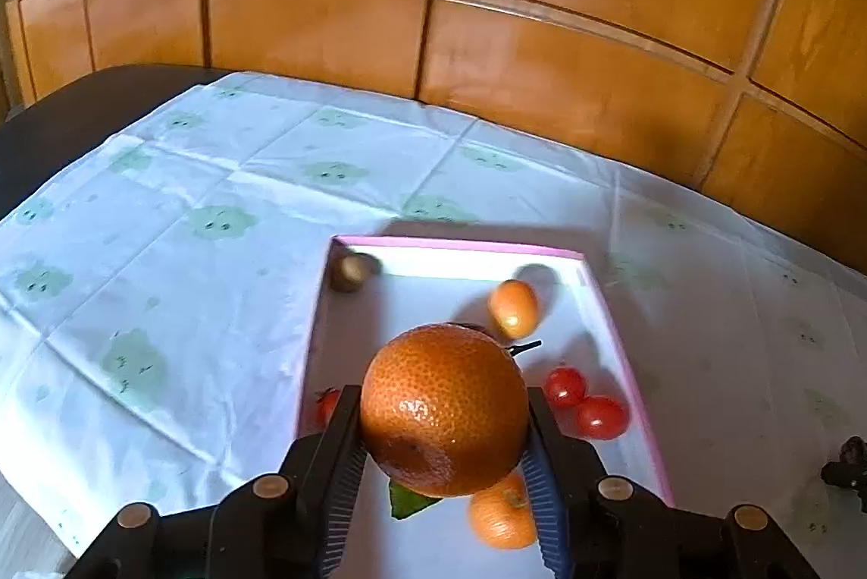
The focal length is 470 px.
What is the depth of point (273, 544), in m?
0.062
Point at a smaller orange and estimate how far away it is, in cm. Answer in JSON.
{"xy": [501, 514], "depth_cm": 18.5}
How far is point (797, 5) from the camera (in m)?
0.341
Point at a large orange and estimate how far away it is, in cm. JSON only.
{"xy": [442, 398], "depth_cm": 9.4}
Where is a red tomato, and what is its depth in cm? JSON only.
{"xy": [602, 418], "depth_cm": 24.3}
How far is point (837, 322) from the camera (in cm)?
38.8
